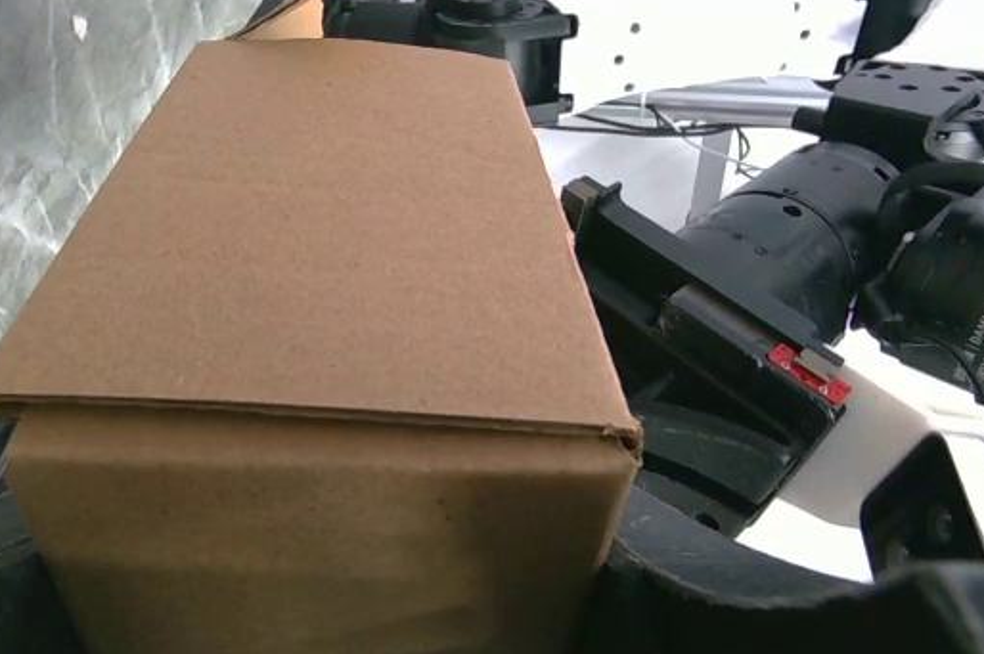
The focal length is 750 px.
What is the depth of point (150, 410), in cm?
6.8
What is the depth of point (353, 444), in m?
0.07
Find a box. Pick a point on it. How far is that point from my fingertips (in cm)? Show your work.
Where the fingertips would meet: at (352, 415), depth ≈ 14.9 cm
Box: at (328, 440), depth ≈ 6.7 cm
Ahead = object depth - fingertip depth = 6.7 - 14.9 = -8.2 cm
Right of the fingertips ≈ 0.1 cm
Down from the fingertips ≈ -0.7 cm
Straight-line distance = sqrt(ahead^2 + right^2 + down^2) = sqrt((-8.2)^2 + 0.1^2 + (-0.7)^2) = 8.2 cm
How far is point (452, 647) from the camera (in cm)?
8.1
